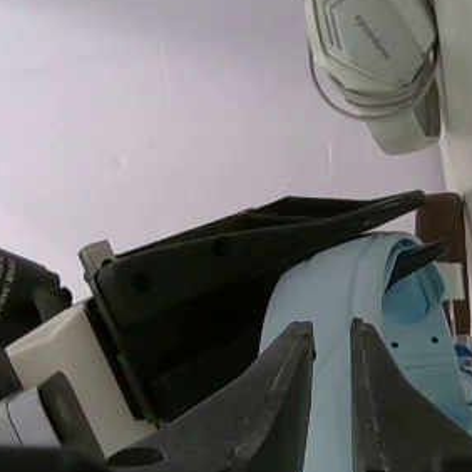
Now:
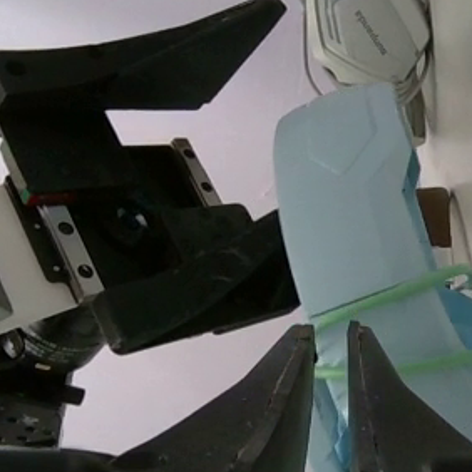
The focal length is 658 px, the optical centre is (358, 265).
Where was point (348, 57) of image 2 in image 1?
[351, 63]
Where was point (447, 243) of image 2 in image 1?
[459, 257]
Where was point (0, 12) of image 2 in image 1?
[15, 14]
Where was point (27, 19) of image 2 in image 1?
[41, 19]
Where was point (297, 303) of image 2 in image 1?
hidden
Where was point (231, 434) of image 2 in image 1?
on the gripper
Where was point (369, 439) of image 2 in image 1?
on the gripper
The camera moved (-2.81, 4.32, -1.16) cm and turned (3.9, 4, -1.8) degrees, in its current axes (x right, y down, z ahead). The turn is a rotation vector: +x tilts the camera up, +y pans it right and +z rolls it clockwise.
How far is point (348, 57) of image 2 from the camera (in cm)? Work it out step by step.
In image 1: (351, 63)
Lens distortion: small
Corrected for the turn = (351, 63) rotated by (-3.9, -4, 1.8) degrees = (311, 110)
Disparity in y = 110 − 57 = 53 px
Pixels from centre = 110 − 265 = -155 px
Depth = (focal length × move down − pixels from centre × move ahead) / disparity = (658 × 4.32 − (-155) × (-1.16)) / 53 = (2842.56 − 179.8) / 53 = 2662.76 / 53 = 50.2 cm
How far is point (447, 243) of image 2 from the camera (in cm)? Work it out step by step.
In image 1: (459, 257)
Lens distortion: small
Corrected for the turn = (459, 257) rotated by (-3.9, -4, 1.8) degrees = (412, 304)
Disparity in y = 304 − 243 = 61 px
Pixels from centre = 304 − 265 = 39 px
Depth = (focal length × move down − pixels from centre × move ahead) / disparity = (658 × 4.32 − 39 × (-1.16)) / 61 = (2842.56 − (-45.24)) / 61 = 2887.8 / 61 = 47.3 cm
